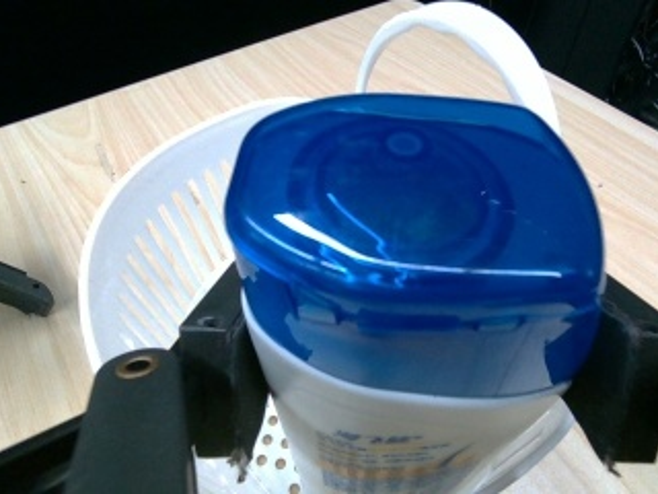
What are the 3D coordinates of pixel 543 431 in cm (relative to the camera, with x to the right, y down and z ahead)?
(4.2, 3.6, 8.5)

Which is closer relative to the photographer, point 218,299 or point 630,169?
point 218,299

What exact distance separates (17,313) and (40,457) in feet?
0.756

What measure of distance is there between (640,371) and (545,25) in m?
1.326

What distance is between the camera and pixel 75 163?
0.330 meters

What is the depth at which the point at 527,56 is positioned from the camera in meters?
0.103

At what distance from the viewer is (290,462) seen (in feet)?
0.625

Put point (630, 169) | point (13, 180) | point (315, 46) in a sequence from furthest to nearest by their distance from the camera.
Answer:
1. point (315, 46)
2. point (13, 180)
3. point (630, 169)

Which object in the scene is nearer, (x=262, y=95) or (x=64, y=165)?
(x=64, y=165)

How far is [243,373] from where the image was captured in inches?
2.99

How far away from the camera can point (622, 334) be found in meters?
0.067

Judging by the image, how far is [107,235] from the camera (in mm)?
149

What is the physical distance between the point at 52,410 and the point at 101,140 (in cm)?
20.2

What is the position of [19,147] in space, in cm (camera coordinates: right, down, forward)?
(-22.6, -7.3, 34.5)

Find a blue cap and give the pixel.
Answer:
[414,237]

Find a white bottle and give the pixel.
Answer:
[383, 433]

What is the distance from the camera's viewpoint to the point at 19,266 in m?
0.275

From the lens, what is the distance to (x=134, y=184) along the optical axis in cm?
16.3

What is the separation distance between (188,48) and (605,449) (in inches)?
28.80
